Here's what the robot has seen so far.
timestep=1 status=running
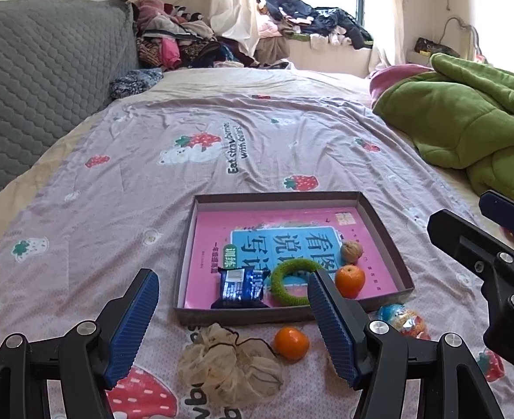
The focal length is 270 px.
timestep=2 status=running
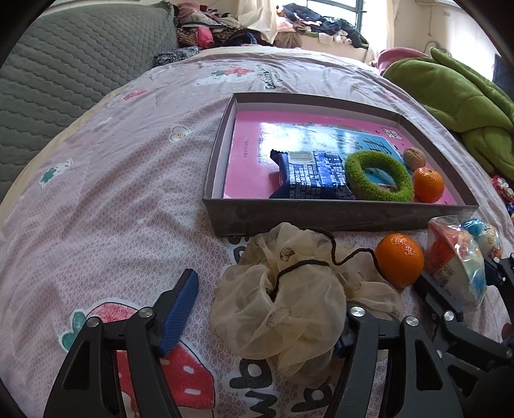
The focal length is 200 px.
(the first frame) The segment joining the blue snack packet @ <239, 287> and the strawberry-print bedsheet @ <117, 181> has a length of 0.371 metres.
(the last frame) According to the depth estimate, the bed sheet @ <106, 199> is 0.160 metres from the camera.
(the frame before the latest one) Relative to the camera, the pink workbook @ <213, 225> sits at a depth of 0.434 metres.
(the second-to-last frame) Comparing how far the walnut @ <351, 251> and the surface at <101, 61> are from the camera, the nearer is the walnut @ <351, 251>.
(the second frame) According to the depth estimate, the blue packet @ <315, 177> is 0.133 metres from the camera.
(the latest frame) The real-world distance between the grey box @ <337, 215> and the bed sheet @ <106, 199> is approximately 0.209 metres.
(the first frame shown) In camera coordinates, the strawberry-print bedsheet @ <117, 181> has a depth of 0.513 metres.
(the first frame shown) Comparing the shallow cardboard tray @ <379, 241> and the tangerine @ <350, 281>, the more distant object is the shallow cardboard tray.
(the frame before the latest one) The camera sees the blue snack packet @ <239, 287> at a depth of 0.308 metres.
